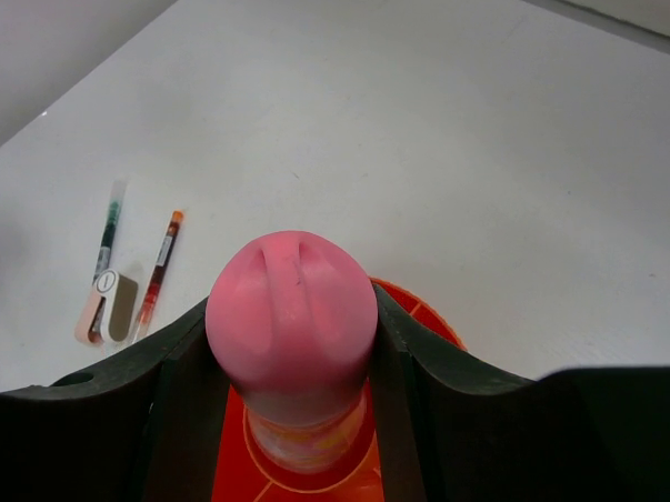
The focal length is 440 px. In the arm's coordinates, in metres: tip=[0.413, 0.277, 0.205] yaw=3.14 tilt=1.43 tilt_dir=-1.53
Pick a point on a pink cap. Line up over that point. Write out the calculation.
Pink cap: at (290, 310)
Going straight down, the gripper lands at: (301, 295)
Offset right in the picture ≈ 0.011 m (measured in the arm's xy plane; from this camera angle, the point appears left of the landing spot)
Offset up in the picture ≈ -0.022 m
Picture right, in the arm's axes = (cos(yaw), sin(yaw)) = (cos(3.14), sin(3.14)) = (-1.000, 0.002)
Picture up, in the arm's axes = (-sin(yaw), cos(yaw)) = (-0.002, -1.000)
Move = offset right × picture right + offset up × picture up = 0.011 × (-1.000, 0.002) + (-0.022) × (-0.002, -1.000) = (-0.011, 0.022) m
Target = tip + move = (0.413, 0.277) + (-0.011, 0.022) = (0.402, 0.299) m
Distance to move = √((-0.011)² + 0.022²) = 0.025 m
Lined up to begin with (within 0.02 m)? 0.025 ≥ 0.02, so no
